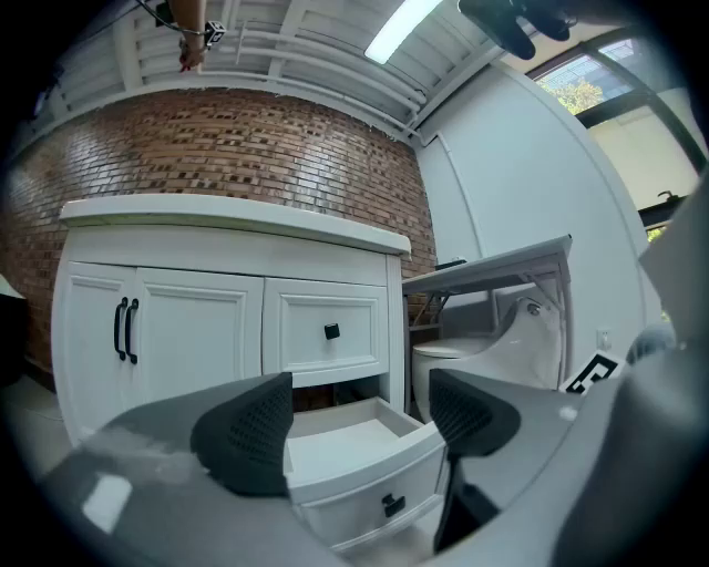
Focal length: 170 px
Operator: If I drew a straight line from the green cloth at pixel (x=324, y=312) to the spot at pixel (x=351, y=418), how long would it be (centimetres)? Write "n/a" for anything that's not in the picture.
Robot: n/a
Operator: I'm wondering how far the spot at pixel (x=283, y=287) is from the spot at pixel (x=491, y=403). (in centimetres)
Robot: 32.6 centimeters
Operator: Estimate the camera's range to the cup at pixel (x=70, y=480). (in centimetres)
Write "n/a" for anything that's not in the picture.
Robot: n/a
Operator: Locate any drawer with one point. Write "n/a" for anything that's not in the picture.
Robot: (x=355, y=437)
